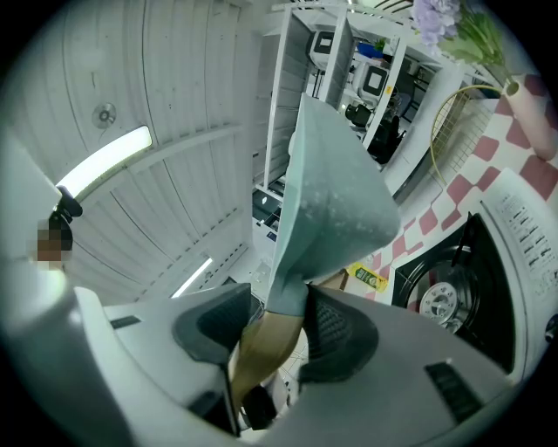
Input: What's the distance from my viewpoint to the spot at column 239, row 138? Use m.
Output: Roughly 2.00 m.
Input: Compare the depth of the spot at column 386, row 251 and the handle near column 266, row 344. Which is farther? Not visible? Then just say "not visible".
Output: The spot at column 386, row 251.
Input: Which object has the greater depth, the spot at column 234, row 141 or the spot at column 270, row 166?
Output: The spot at column 234, row 141.
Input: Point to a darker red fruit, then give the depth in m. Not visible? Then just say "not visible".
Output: not visible
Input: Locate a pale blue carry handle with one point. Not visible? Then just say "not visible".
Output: not visible
